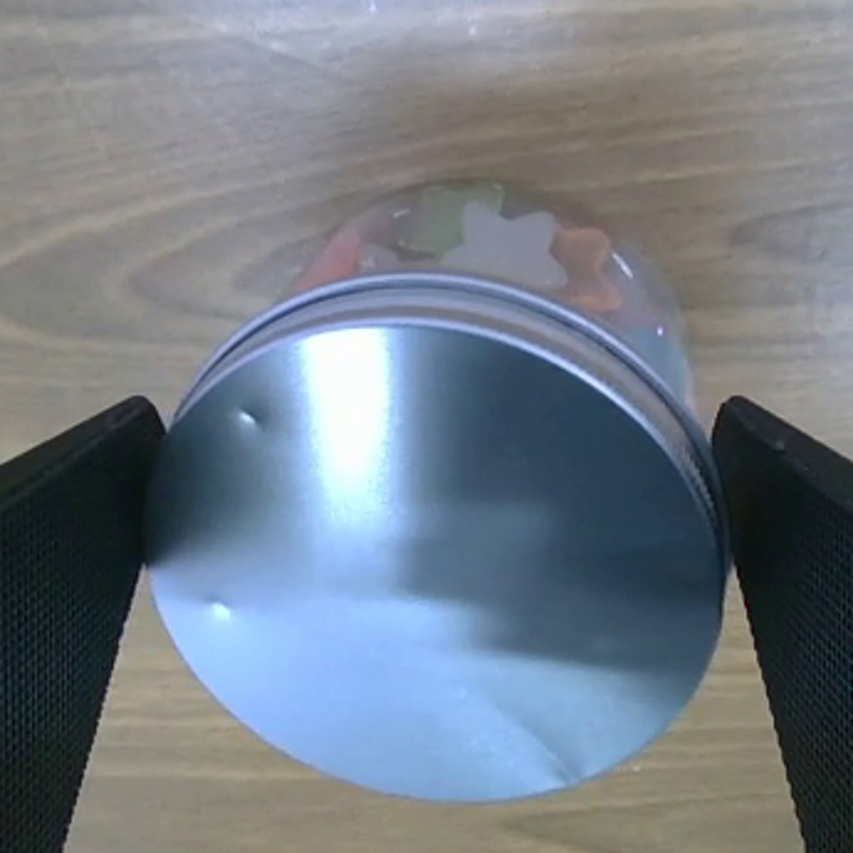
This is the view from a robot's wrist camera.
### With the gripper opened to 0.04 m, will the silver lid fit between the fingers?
No

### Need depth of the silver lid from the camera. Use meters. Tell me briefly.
I'd say 0.116 m.

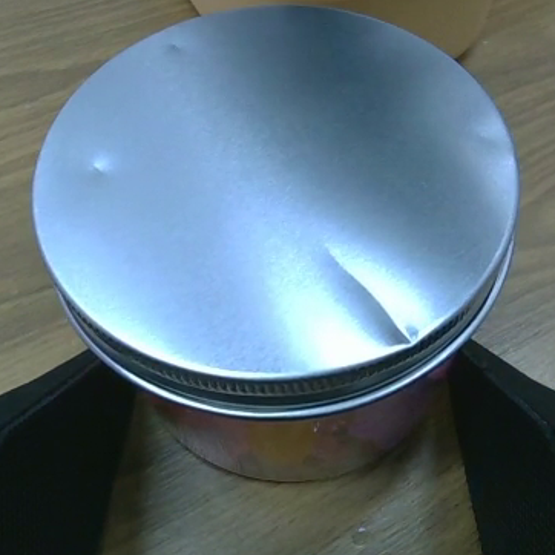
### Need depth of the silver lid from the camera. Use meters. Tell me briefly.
I'd say 0.096 m.

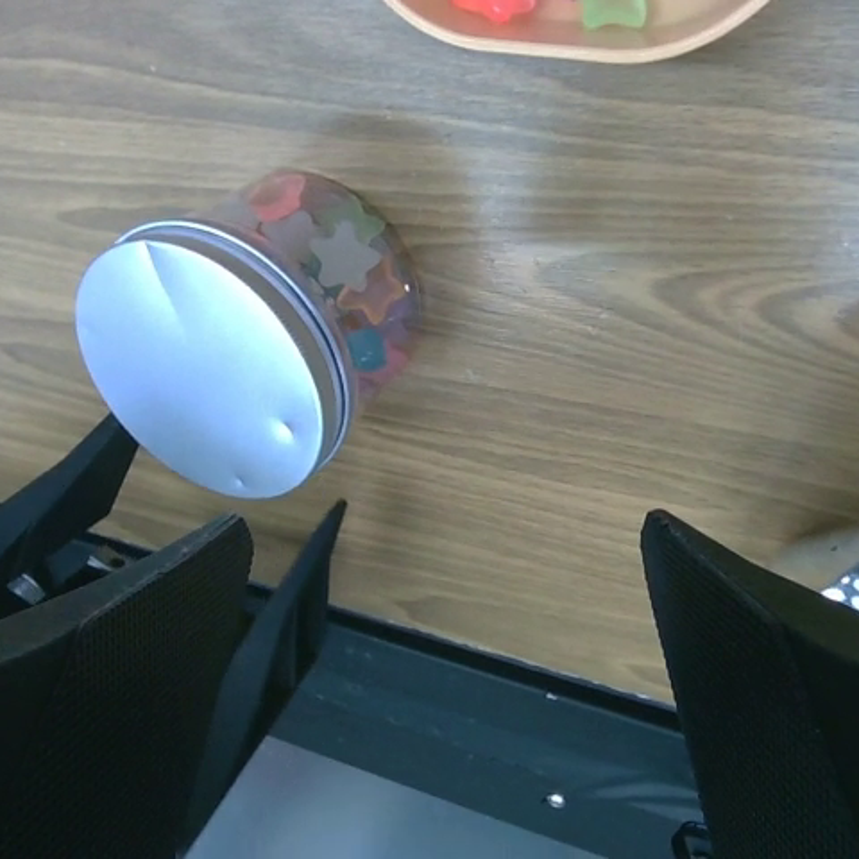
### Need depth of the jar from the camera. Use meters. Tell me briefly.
I'd say 0.179 m.

